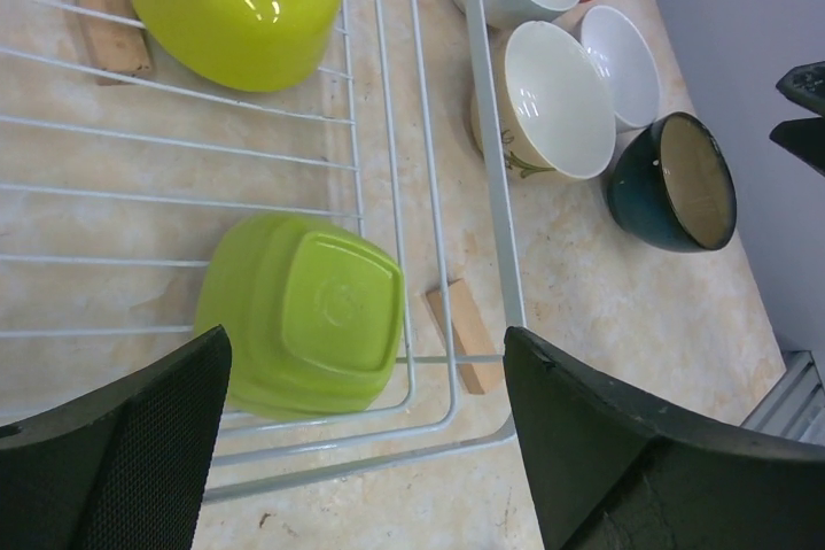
Since the green bowl @ (303, 284) won't move, the wood block @ (482, 376) must go to the left in the image to meet it.
In terms of distance from the viewer, the wood block @ (482, 376) is, compared with the green bowl @ (303, 284), farther.
The answer for where the green bowl @ (303, 284) is vertically in the image relative to the wood block @ (482, 376) is up.
